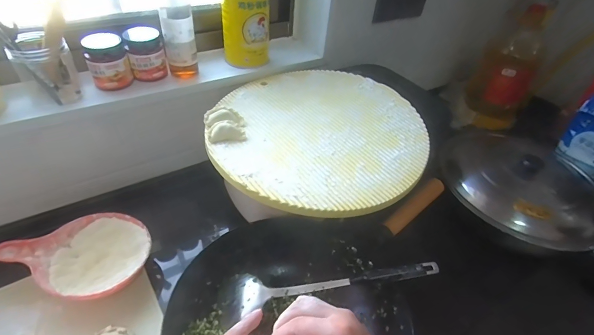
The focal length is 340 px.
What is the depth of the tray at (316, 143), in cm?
61.2
